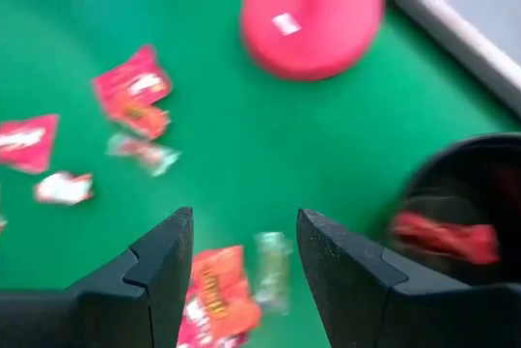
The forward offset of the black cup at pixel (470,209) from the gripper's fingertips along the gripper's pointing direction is 155mm.
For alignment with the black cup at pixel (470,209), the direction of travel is right.
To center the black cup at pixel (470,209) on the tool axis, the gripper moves 211mm to the right and 72mm down.
